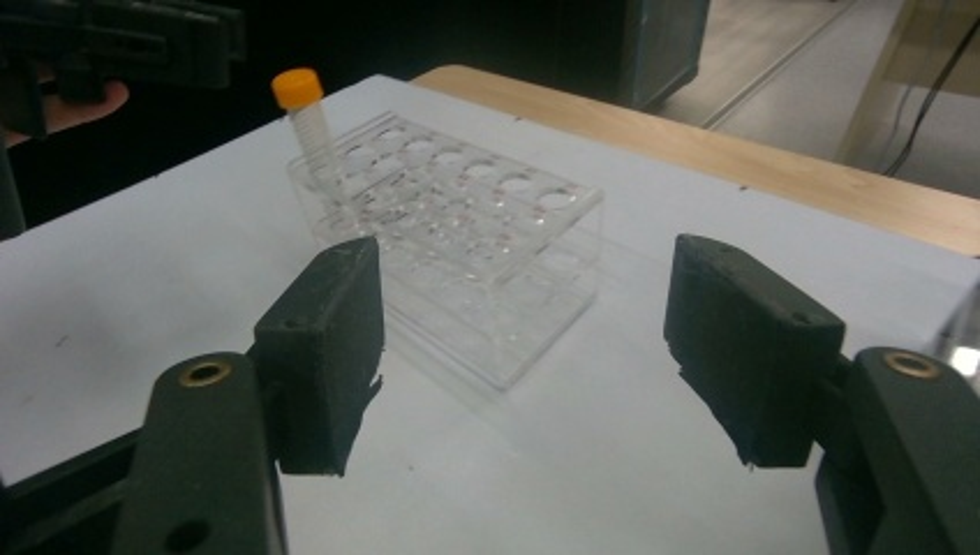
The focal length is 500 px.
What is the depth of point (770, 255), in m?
0.30
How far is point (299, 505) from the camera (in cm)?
21.1
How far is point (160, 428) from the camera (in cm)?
5.8
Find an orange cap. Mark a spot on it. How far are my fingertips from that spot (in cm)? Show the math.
Where the fingertips would meet: pixel (529, 306), depth ~ 11.2 cm
Orange cap: pixel (297, 89), depth ~ 23.4 cm
Forward = object depth - fingertip depth = 23.4 - 11.2 = 12.2 cm
Right of the fingertips ~ -9.9 cm
Down from the fingertips ~ -9.4 cm
Total distance = sqrt(forward**2 + right**2 + down**2) = sqrt(12.2**2 + (-9.9)**2 + (-9.4)**2) = 18.3 cm
